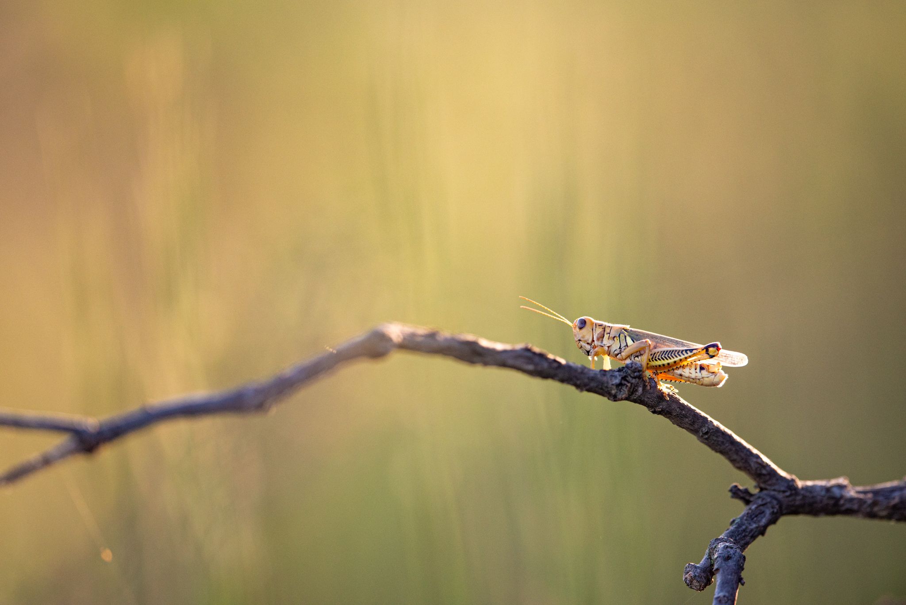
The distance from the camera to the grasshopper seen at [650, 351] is 128 millimetres.
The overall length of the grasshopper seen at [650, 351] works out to 46 millimetres.
